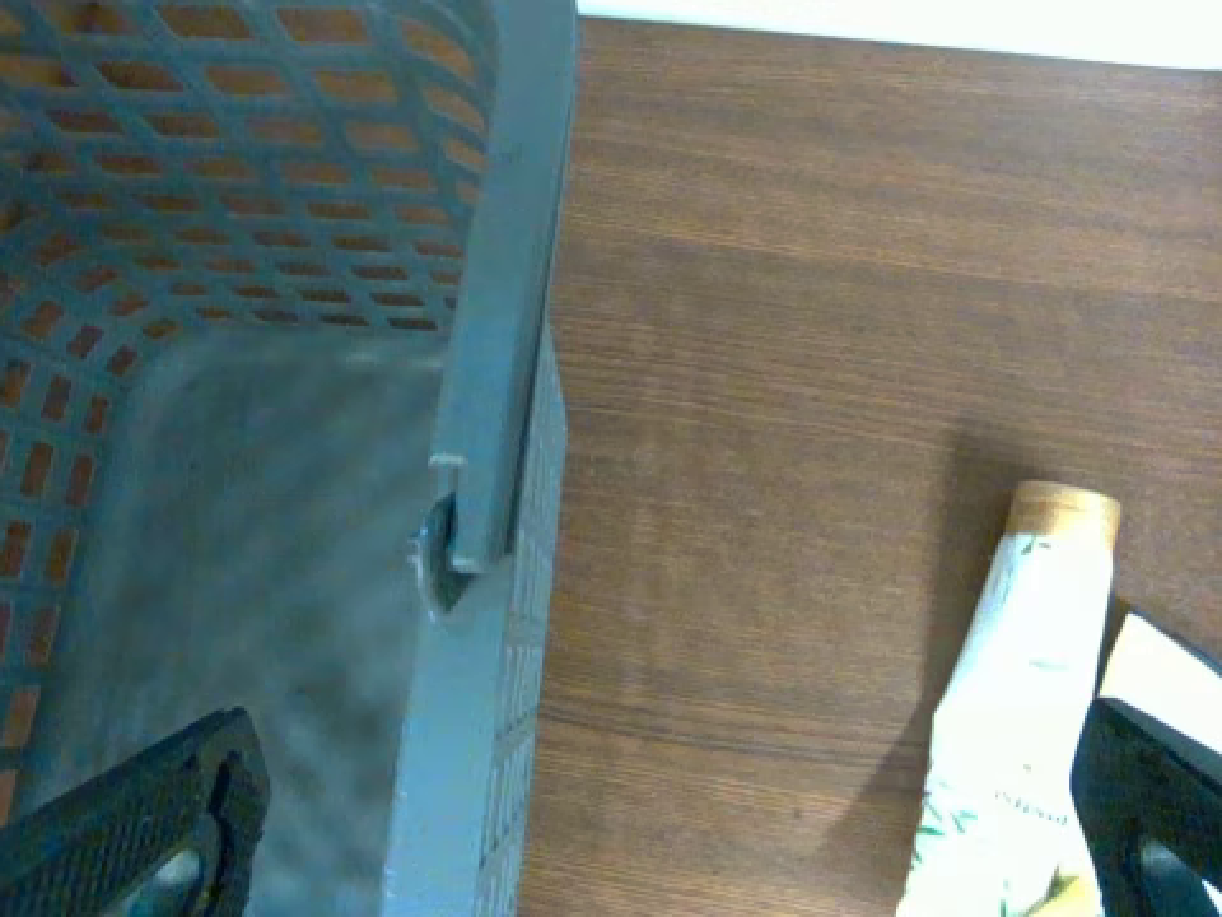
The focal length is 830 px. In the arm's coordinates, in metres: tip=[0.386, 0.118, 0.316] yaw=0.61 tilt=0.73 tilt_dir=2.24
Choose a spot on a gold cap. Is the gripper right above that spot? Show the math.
Gold cap: at (1065, 510)
Going straight down, the gripper lands at: (706, 705)
Offset right in the image: about 0.170 m
Offset up in the image: about 0.089 m
Image right, in the arm's axes = (cos(yaw), sin(yaw)) = (cos(0.61), sin(0.61)) = (0.820, 0.573)
Image up, in the arm's axes = (-sin(yaw), cos(yaw)) = (-0.573, 0.820)
Move = offset right * image right + offset up * image up = 0.170 * (0.820, 0.573) + 0.089 * (-0.573, 0.820) = (0.088, 0.170) m
Target = tip + move = (0.386, 0.118) + (0.088, 0.170) = (0.474, 0.288) m
Length of the move = sqrt(0.088^2 + 0.170^2) = 0.191 m
Lined up (within 0.02 m)? 0.191 >= 0.02, so no
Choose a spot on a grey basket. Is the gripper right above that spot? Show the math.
Grey basket: at (210, 421)
Going straight down, the gripper lands at: (706, 705)
Offset right in the image: about -0.249 m
Offset up in the image: about 0.135 m
Image right, in the arm's axes = (cos(yaw), sin(yaw)) = (cos(0.61), sin(0.61)) = (0.820, 0.573)
Image up, in the arm's axes = (-sin(yaw), cos(yaw)) = (-0.573, 0.820)
Move = offset right * image right + offset up * image up = -0.249 * (0.820, 0.573) + 0.135 * (-0.573, 0.820) = (-0.282, -0.032) m
Target = tip + move = (0.386, 0.118) + (-0.282, -0.032) = (0.104, 0.086) m
Length of the move = sqrt((-0.282)^2 + (-0.032)^2) = 0.284 m
Lined up (within 0.02 m)? 0.284 >= 0.02, so no
